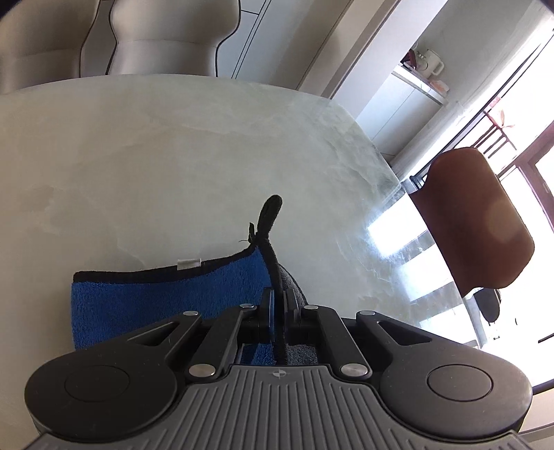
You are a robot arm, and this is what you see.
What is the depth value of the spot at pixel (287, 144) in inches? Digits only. 15.1
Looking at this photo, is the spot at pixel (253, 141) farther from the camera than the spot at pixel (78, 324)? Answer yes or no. Yes.
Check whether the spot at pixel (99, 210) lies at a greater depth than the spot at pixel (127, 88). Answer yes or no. No.
